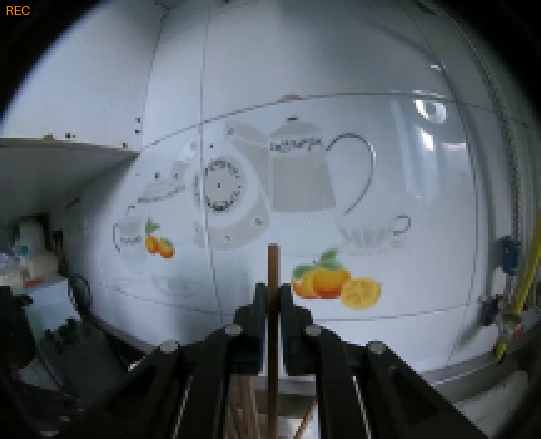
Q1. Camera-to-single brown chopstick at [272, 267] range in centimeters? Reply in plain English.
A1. That's 13 cm.

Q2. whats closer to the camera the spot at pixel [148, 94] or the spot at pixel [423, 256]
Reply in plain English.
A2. The nearer one is the spot at pixel [423, 256].

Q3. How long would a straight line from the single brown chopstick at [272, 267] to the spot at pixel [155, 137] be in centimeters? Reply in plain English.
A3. About 27 cm, straight-line.

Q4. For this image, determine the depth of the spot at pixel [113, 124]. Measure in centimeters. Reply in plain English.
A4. I'd say 21 cm.

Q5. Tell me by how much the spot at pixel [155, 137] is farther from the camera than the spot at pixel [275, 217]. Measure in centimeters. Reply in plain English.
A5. Looks like 4 cm.

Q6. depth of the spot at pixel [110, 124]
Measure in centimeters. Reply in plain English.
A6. Close to 20 cm.

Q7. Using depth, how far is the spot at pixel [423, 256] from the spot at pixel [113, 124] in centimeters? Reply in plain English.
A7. That's roughly 43 cm.

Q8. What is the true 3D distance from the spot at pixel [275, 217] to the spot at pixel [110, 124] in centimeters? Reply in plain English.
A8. Just about 28 cm.

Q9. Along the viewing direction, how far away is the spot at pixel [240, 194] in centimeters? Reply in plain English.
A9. The camera is 23 cm from the spot at pixel [240, 194].

